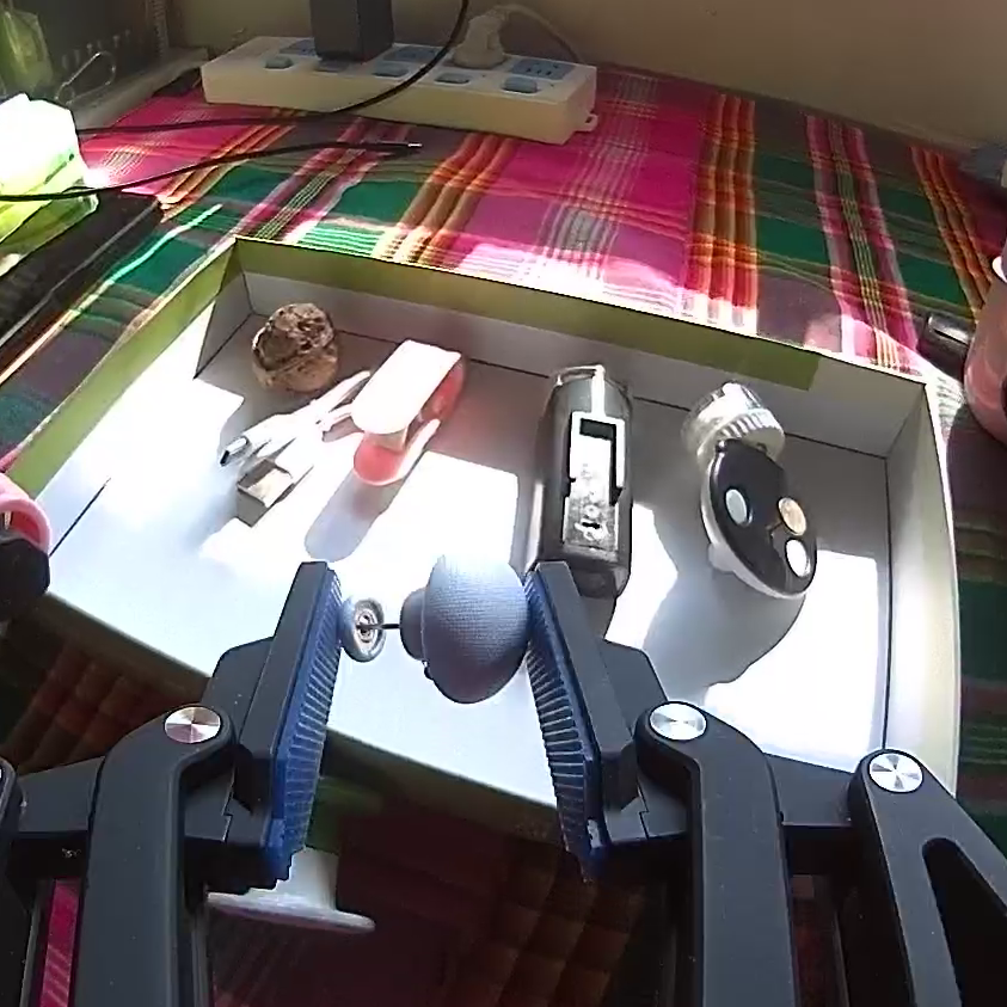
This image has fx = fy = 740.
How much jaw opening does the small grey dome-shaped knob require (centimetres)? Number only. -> 2.0
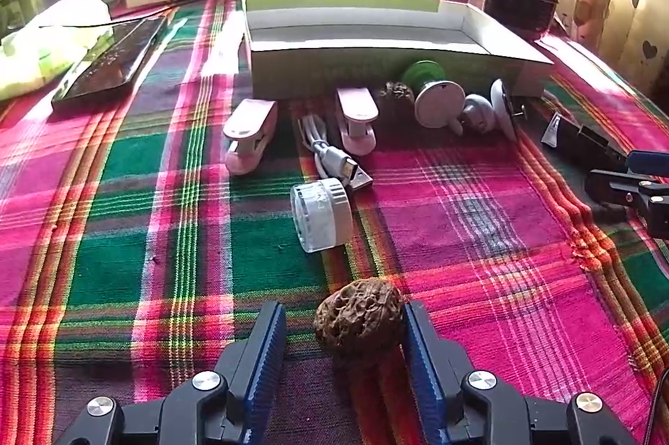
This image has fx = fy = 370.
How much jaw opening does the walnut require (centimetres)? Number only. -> 3.1
